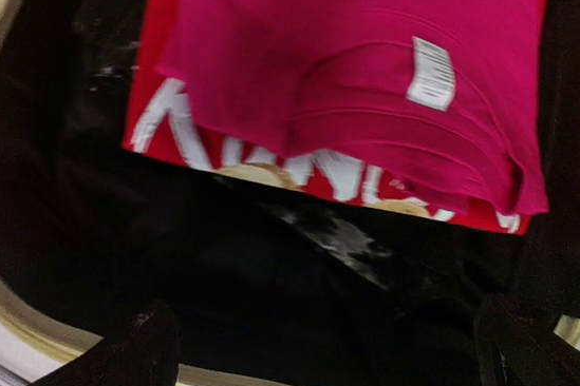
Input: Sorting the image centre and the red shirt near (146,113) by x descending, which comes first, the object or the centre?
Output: the centre
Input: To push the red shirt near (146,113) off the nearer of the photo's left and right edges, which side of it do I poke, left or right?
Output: right
